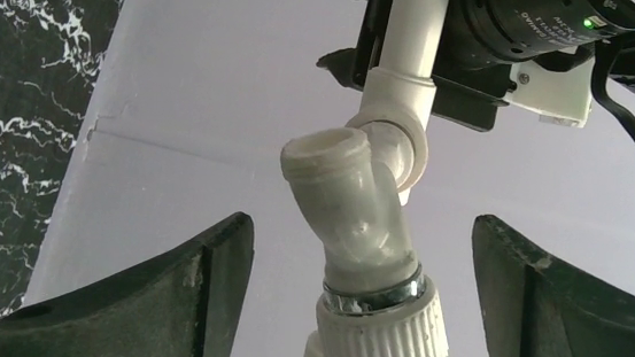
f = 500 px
Prompt: What's the camera's distance to the white faucet @ (364, 260)? Roughly is fine. Spell it out.
Response: Thirteen centimetres

